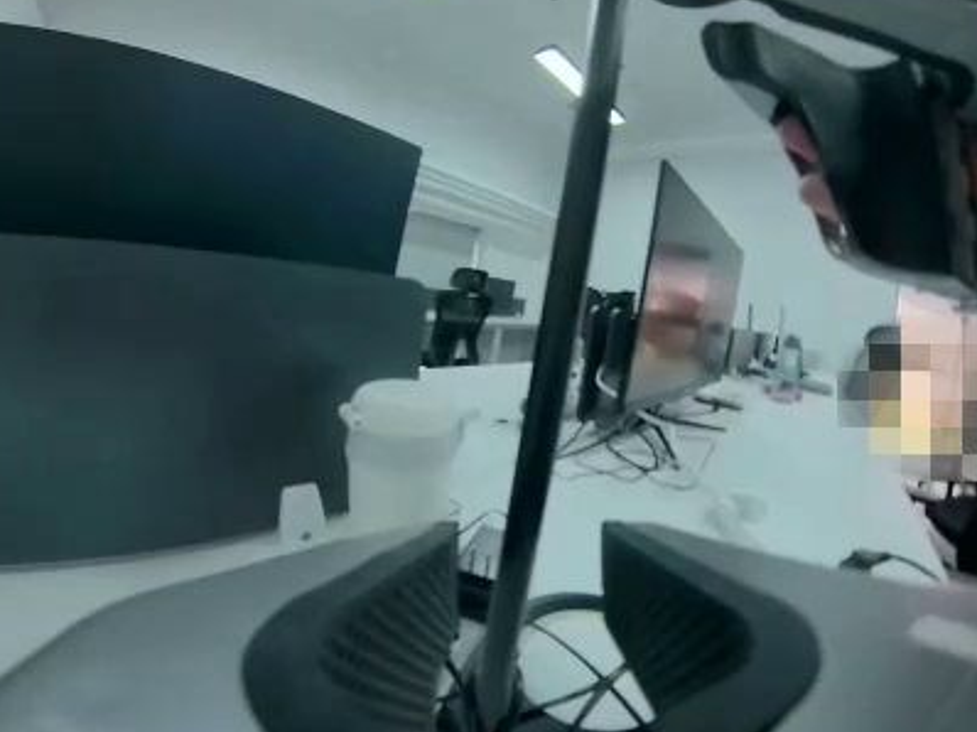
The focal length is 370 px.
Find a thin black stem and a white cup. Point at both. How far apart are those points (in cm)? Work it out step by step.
Thin black stem: at (565, 298), depth: about 9.8 cm
White cup: at (401, 455), depth: about 22.4 cm
Difference in the image plane: about 12.2 cm
Depth difference = 22.4 - 9.8 = 12.6 cm
Total distance = sqrt(difference in the image plane^2 + depth difference^2) = sqrt(12.2^2 + 12.6^2) = 17.5 cm
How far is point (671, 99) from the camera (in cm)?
353.8
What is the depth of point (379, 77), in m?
2.852
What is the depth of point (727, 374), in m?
1.717
